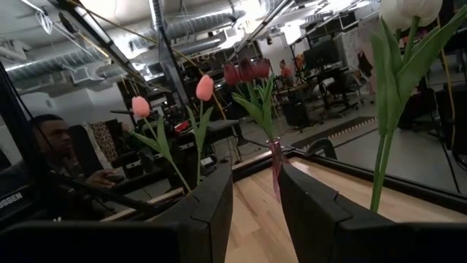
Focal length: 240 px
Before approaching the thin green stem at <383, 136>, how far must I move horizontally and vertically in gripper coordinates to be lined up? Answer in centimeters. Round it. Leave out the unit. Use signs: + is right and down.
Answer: [13, 3]
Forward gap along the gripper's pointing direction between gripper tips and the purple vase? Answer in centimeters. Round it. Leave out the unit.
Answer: 38
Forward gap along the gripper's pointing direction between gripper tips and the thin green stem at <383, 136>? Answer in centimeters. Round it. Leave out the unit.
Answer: 12
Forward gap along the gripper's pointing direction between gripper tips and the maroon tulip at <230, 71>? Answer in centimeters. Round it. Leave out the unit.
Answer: 41
